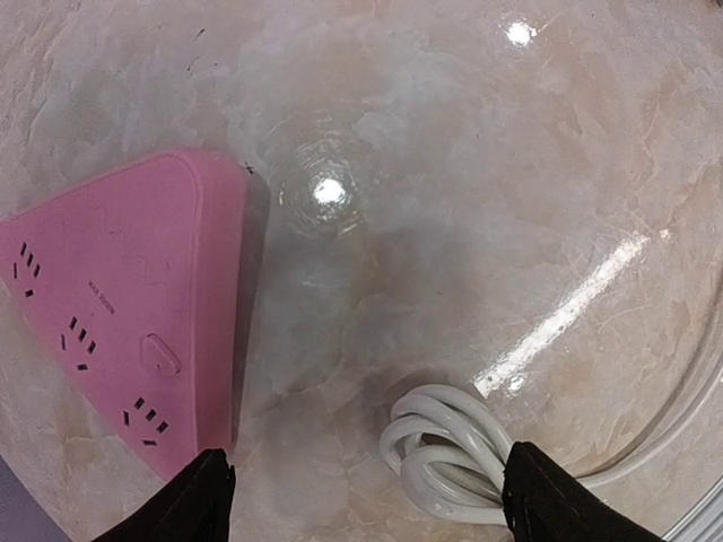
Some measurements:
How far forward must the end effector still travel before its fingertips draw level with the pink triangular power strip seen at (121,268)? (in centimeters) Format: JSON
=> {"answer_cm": 4.5}
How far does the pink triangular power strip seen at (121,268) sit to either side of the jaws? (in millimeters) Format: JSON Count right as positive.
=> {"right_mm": -83}
